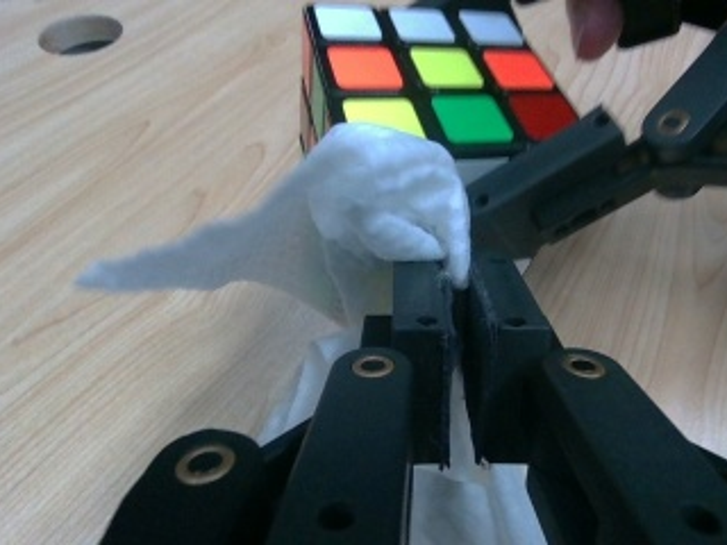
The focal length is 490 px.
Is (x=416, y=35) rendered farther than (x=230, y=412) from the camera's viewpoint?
No

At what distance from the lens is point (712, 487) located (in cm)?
4.6

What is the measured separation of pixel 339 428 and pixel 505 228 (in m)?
0.056

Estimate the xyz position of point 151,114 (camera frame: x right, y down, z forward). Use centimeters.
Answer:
(-11.6, -8.7, 28.1)

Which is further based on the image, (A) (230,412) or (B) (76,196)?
(B) (76,196)

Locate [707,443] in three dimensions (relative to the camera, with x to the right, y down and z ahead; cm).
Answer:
(12.2, 6.1, 16.4)

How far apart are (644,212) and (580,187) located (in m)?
0.168

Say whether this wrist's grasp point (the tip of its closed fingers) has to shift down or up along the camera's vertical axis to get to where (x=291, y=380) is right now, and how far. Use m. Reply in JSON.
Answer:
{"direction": "down", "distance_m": 0.032}

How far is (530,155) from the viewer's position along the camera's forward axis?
0.306ft

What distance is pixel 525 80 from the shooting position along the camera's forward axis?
110 millimetres

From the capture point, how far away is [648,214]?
0.755ft

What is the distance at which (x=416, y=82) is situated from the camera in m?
0.105

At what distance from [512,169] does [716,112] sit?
0.035 m

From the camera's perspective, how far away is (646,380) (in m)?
0.179

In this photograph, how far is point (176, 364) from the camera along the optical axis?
0.190 m

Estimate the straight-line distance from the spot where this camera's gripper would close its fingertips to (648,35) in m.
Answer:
0.107

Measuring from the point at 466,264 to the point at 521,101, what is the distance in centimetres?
4.3

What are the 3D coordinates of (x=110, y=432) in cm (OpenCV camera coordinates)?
(-8.6, 5.5, 17.6)

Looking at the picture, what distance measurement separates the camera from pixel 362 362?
7.2cm

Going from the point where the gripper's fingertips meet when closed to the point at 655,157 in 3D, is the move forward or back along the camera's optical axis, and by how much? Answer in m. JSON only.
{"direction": "back", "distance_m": 0.027}

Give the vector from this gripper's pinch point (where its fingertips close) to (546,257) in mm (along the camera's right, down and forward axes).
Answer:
(63, -14, 103)

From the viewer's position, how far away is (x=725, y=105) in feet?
0.259

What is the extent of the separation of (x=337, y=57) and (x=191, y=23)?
0.930 ft

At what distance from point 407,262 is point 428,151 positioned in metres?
0.020

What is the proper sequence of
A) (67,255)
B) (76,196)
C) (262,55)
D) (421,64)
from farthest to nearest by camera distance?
1. (262,55)
2. (76,196)
3. (67,255)
4. (421,64)

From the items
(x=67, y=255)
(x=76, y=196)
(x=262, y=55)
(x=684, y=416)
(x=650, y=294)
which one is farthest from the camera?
(x=262, y=55)
